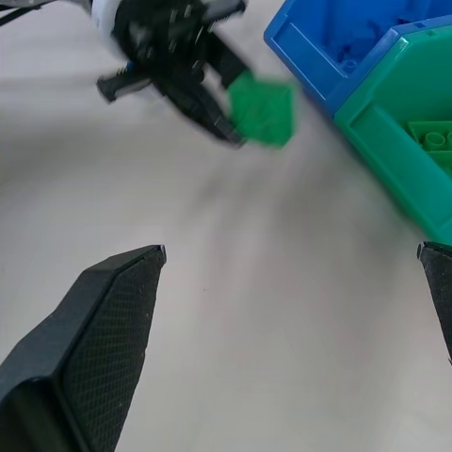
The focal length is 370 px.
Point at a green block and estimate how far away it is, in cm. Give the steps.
Position in the image: (261, 104)
Edge pixels: (259, 80), (261, 142)
Span in pixels = sqrt((261 - 259)**2 + (142 - 80)**2) = 62 px
True span ~ 3.3 cm
Distance = focal length * true span / span in pixels = 370 * 3.3 / 62 = 19.7 cm
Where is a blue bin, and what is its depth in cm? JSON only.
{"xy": [330, 41], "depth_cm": 31.6}
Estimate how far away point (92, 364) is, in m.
0.061
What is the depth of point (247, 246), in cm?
21.9
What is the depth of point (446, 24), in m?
0.226
